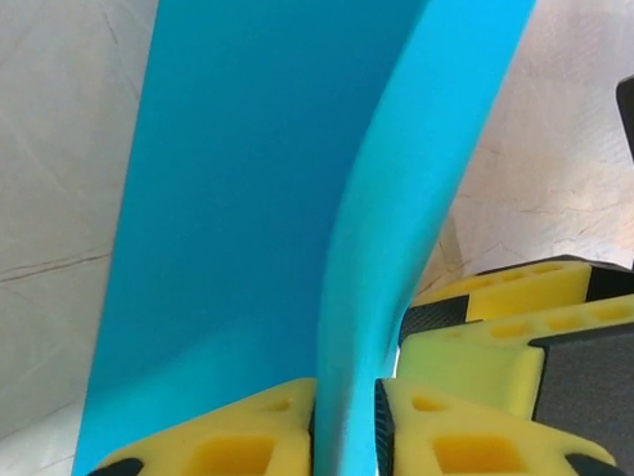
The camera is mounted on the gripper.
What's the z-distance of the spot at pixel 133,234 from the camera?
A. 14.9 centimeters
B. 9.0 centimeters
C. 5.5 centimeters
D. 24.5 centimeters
B
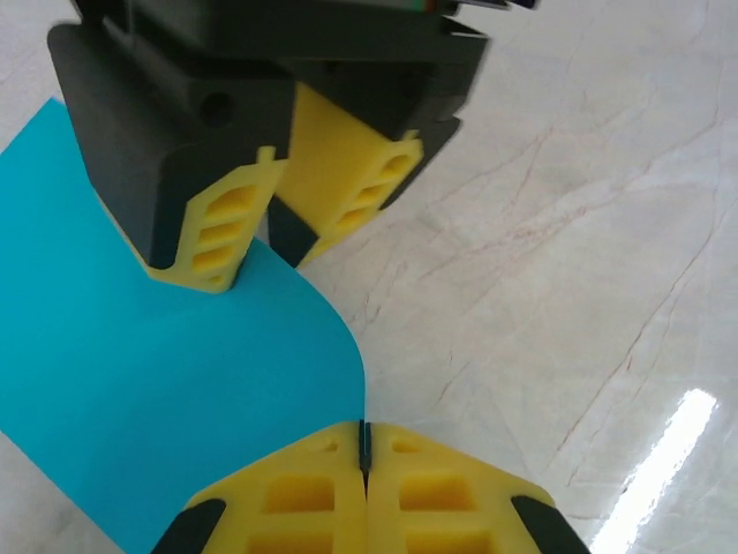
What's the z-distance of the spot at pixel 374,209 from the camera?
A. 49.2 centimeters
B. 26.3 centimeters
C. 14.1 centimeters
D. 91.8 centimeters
C
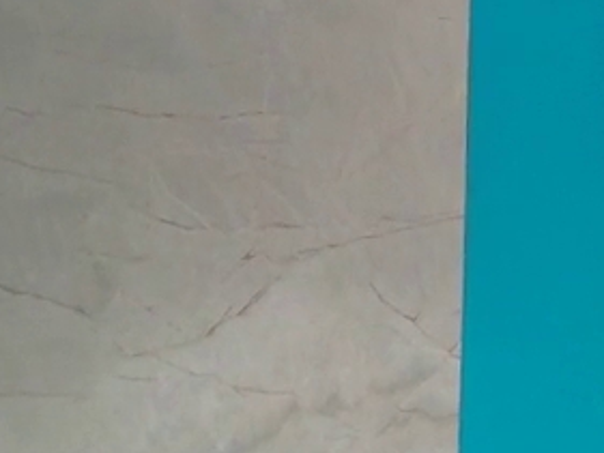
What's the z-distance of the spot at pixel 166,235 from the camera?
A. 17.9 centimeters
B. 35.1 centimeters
A
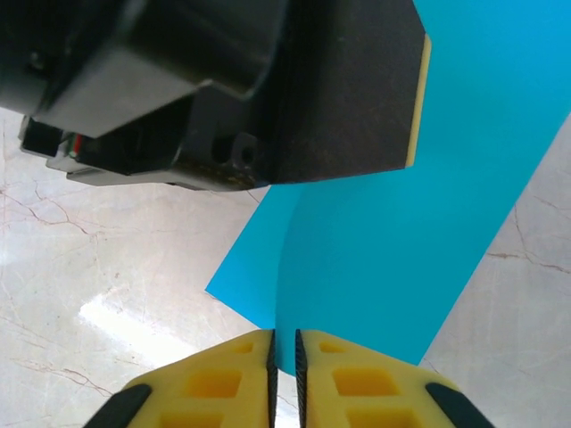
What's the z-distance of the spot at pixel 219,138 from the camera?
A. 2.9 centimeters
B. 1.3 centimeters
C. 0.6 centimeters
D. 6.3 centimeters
D
